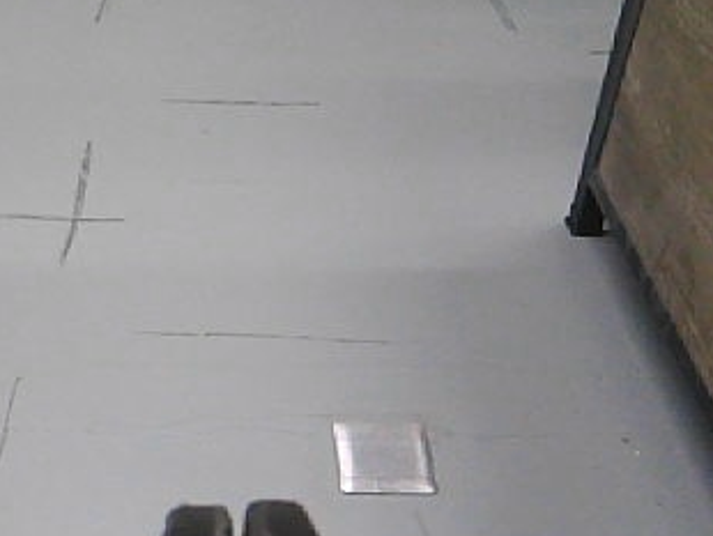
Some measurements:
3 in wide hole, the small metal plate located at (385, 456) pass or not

No.

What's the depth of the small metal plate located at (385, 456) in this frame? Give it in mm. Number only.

1416

